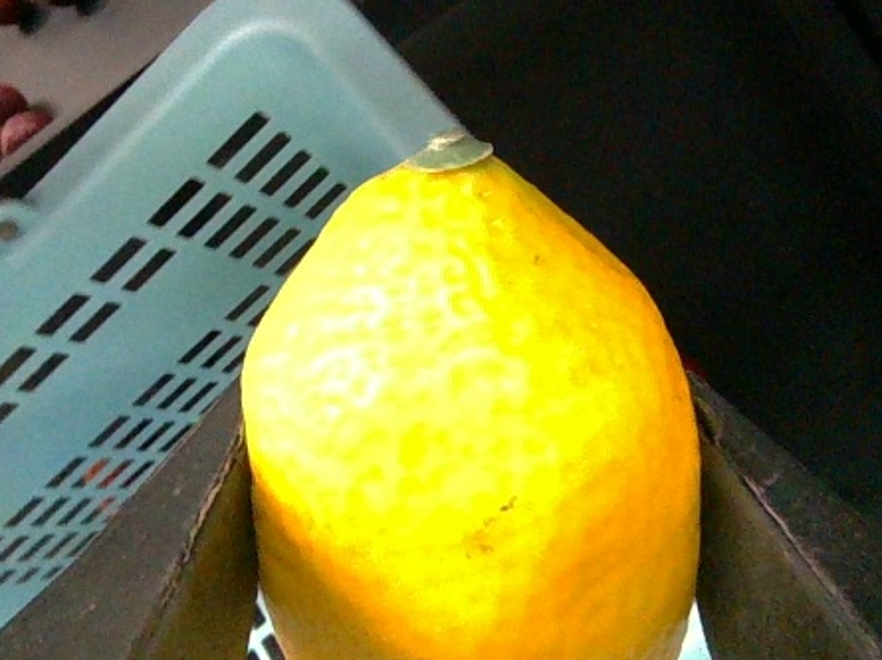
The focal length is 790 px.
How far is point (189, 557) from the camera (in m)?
0.07
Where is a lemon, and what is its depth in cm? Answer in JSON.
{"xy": [472, 440], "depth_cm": 7.0}
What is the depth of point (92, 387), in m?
0.31
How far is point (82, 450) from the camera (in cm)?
33.8
